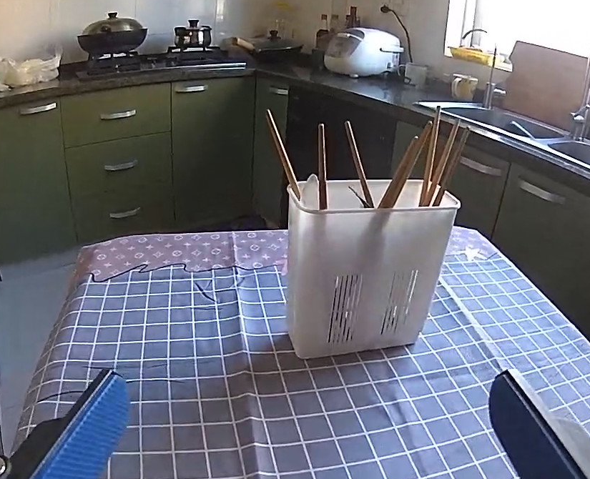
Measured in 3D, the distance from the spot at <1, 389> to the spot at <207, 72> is 1.449 metres.
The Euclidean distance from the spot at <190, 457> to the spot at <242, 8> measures 2.398 metres.
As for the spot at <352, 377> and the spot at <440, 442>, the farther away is the spot at <352, 377>.
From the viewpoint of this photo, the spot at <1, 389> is 1.121 metres away.
